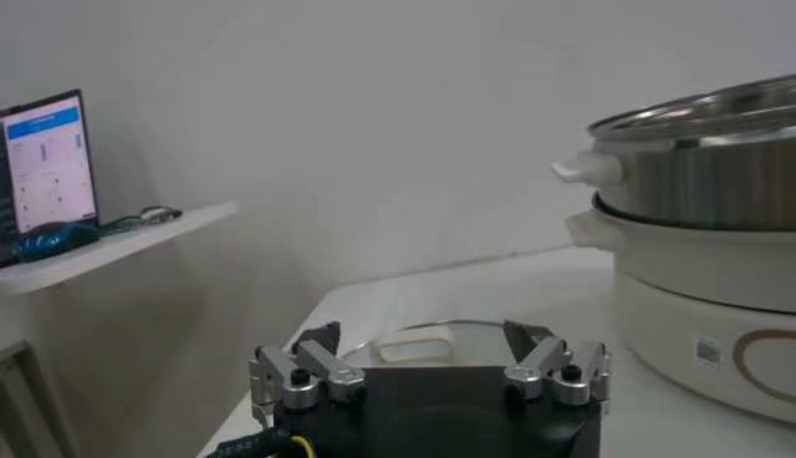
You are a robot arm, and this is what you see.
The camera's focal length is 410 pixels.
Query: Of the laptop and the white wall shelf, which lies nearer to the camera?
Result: the white wall shelf
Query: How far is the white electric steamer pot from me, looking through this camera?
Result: 10.7 inches
